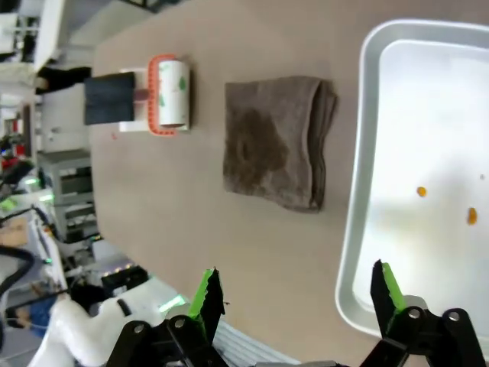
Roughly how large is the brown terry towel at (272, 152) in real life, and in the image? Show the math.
True size ≈ 15.1 cm
Edge pixels: (267, 199), (282, 78)
Apparent size = √((282 - 267)² + (199 - 78)²) = 122 px
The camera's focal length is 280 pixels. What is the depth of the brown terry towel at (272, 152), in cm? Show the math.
Distance from the camera = focal length · true size / apparent size = 280 · 15.1 / 122 = 34.7 cm
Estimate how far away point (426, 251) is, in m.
0.257
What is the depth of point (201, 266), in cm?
50.1
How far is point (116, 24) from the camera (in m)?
2.014
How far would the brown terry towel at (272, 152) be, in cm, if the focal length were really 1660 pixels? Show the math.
Distance from the camera = focal length · true size / apparent size = 1660 · 15.1 / 122 = 205.5 cm
